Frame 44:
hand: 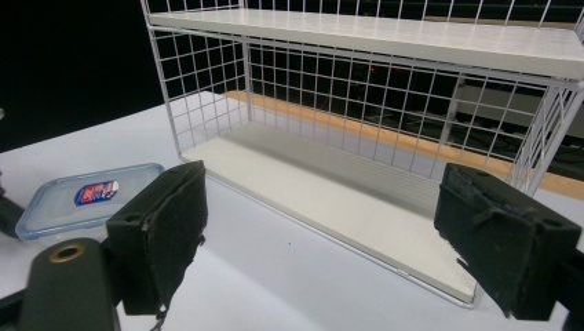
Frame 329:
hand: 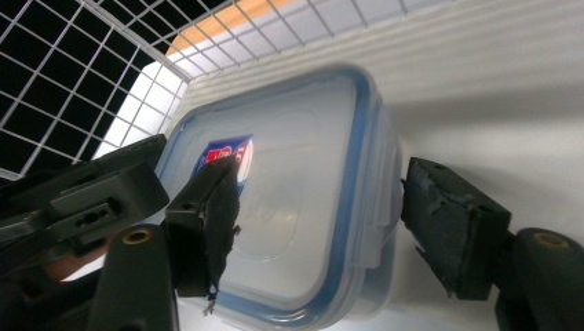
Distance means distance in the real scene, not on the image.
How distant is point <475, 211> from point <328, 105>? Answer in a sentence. From point <328, 105> to point <475, 211> it is 0.05 metres.
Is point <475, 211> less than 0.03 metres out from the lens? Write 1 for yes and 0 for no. 0
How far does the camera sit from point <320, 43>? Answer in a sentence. From the viewpoint of this photo, point <320, 43> is 0.21 metres away.
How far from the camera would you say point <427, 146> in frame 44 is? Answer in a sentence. Seen from the camera, point <427, 146> in frame 44 lies at a depth of 0.49 metres.
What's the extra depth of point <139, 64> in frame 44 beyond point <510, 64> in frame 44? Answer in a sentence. From the viewpoint, point <139, 64> in frame 44 is farther than point <510, 64> in frame 44 by approximately 0.62 metres.
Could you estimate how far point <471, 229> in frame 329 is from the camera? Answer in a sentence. The camera is separated from point <471, 229> in frame 329 by 0.07 metres.
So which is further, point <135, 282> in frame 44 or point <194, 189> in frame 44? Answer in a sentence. As for point <135, 282> in frame 44 and point <194, 189> in frame 44, the farther away is point <194, 189> in frame 44.
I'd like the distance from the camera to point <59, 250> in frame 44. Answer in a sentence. The distance from the camera to point <59, 250> in frame 44 is 0.06 metres.
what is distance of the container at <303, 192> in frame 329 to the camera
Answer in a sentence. The distance from the camera to the container at <303, 192> in frame 329 is 0.08 metres.
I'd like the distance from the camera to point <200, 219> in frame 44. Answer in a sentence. The distance between the lens and point <200, 219> in frame 44 is 0.10 metres.
